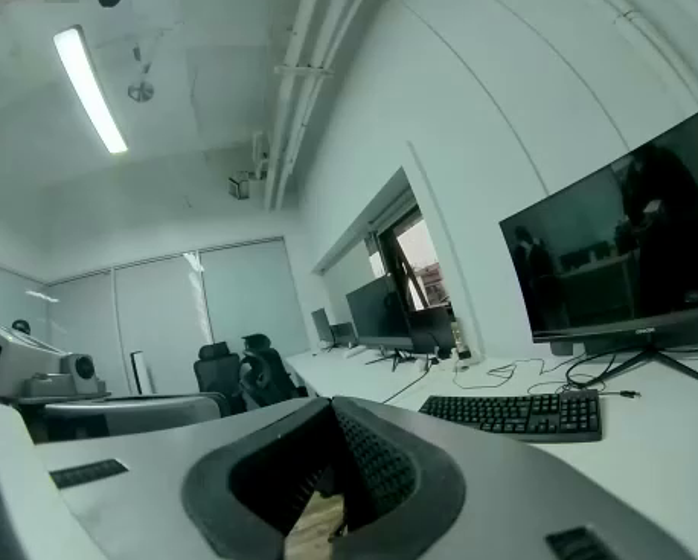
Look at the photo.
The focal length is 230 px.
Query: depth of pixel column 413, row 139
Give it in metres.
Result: approx. 1.12 meters
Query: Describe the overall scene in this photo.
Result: This is a wide, tilted view of a pale-walled office or lab with a long white desk running along the wall. Several monitors stand on the desk, with loose cables nearby and a window set into the wall behind it. Dark office chairs are in the background, and part of the gripper fills the bottom of the view.
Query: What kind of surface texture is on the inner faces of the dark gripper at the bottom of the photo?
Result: A bumpy, ridged texture
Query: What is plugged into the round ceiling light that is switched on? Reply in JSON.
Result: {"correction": "The lit ceiling light is not round; it is a long, straight strip.", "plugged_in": "Nothing can be seen plugged into it."}
